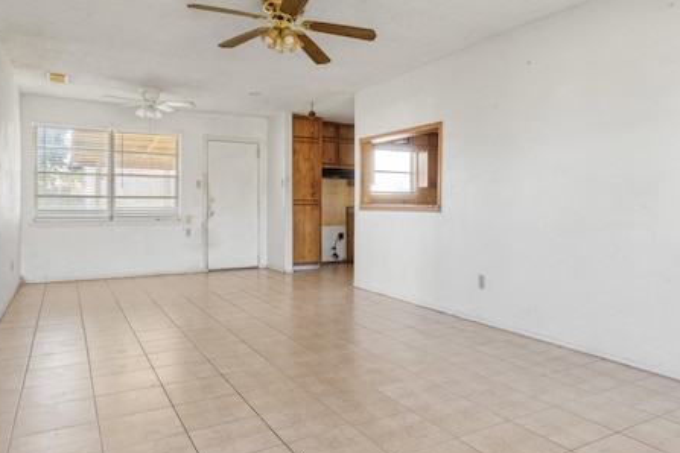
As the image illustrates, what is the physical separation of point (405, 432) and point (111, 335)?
9.55 feet

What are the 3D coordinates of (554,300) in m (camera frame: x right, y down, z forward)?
(1.73, 0.59, 3.79)

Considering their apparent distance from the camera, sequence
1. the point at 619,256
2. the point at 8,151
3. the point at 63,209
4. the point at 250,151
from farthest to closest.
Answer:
the point at 250,151 → the point at 63,209 → the point at 8,151 → the point at 619,256

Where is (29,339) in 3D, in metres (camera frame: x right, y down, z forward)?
(-2.52, 0.92, 4.09)

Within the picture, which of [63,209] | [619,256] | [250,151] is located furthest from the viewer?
[250,151]

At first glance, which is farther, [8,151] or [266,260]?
[266,260]

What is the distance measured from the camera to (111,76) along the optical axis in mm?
5836

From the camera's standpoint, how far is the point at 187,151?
782 cm

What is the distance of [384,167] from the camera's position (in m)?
7.63

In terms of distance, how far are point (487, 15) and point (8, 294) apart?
18.3ft

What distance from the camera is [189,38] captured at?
4.45 meters

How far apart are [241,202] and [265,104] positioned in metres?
1.86

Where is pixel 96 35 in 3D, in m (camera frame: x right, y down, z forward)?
(-2.19, -1.73, 4.43)

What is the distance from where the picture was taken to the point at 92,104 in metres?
7.17

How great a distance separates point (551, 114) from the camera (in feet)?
12.4

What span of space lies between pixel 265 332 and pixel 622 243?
2.93m

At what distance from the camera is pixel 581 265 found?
3.57m

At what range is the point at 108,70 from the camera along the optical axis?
18.3 feet

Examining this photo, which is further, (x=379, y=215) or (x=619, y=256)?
(x=379, y=215)

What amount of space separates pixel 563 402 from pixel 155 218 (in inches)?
259

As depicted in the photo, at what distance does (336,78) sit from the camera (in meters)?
5.75

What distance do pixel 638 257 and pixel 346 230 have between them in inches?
252

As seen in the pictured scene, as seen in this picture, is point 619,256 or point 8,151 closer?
point 619,256
